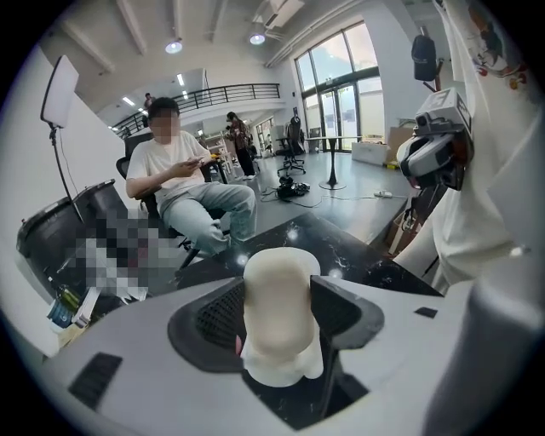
<question>Not the pixel distance, the real one: how far is the soap near (x=278, y=316) from pixel (x=257, y=241)?</question>
<answer>about 0.220m</answer>
<question>how far away is pixel (x=234, y=123) from the camera in this shot</question>
<answer>about 2.401m</answer>
<question>how far is it pixel (x=286, y=312) to pixel (x=203, y=254)</question>
<answer>about 1.267m</answer>
